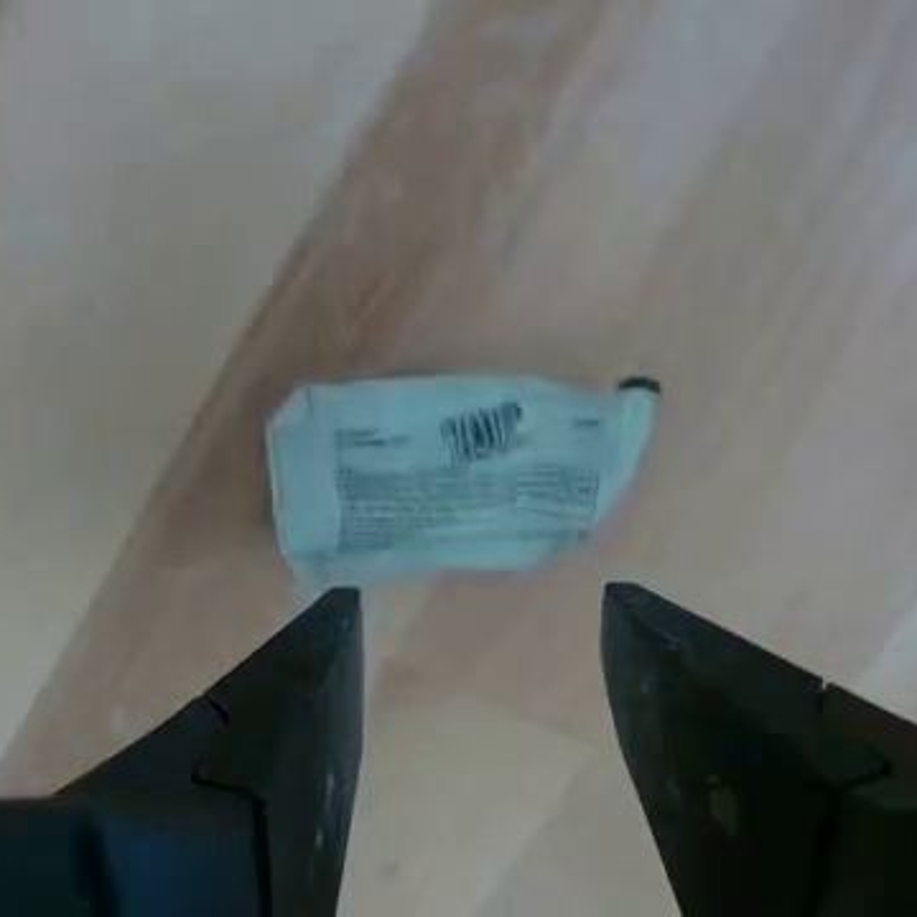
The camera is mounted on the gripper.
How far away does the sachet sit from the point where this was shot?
Along the camera's viewing axis, the sachet is 13cm out.
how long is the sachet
Based on the photo, the length of the sachet is estimated at 6cm.
